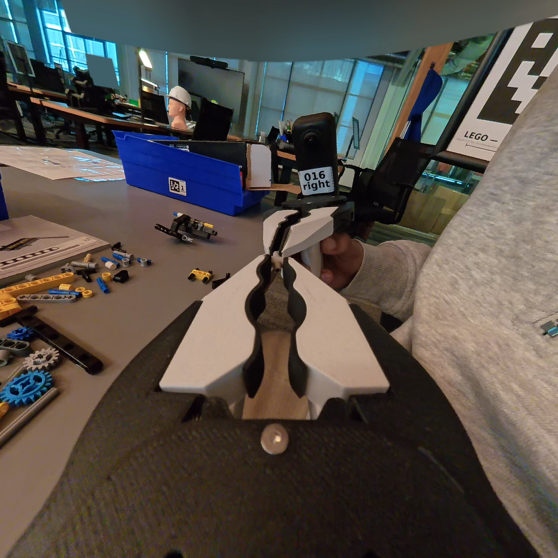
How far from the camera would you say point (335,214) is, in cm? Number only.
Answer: 19.6
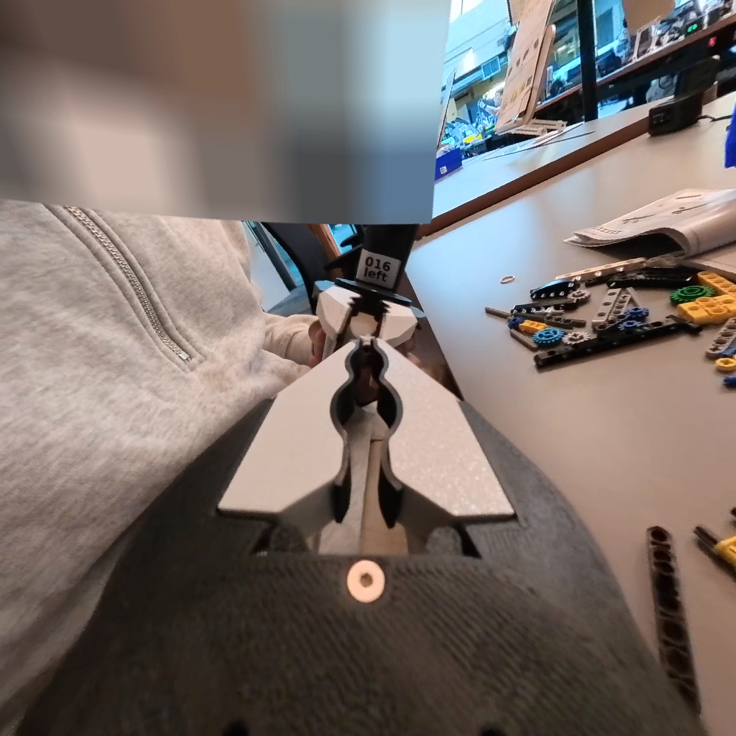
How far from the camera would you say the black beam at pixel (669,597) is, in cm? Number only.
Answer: 10.7
